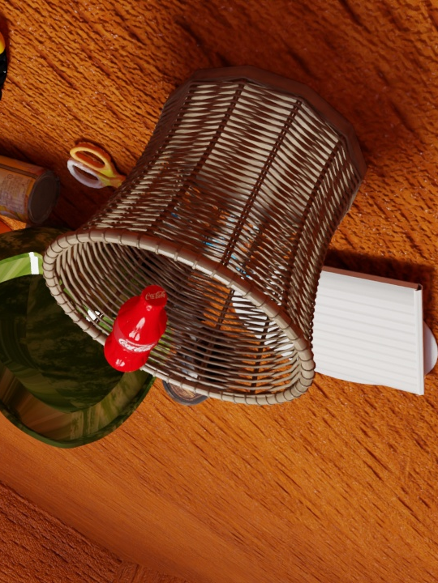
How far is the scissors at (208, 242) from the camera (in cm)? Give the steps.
Edge pixels: (169, 213), (246, 255)
True size across the view ≈ 9.4 cm
Size in the image = √((246 − 169)² + (255 − 213)²) = 88 px
Focal length ≈ 740 px
Distance from the camera = focal length × true size ÷ size in the image = 740 × 9.4 ÷ 88 = 79.0 cm
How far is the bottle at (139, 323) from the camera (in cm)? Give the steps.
Edge pixels: (162, 287), (112, 367)
True size across the view ≈ 6.9 cm
Size in the image = √((162 − 112)² + (367 − 287)²) = 94 px
Distance from the camera = focal length × true size ÷ size in the image = 740 × 6.9 ÷ 94 = 54.3 cm
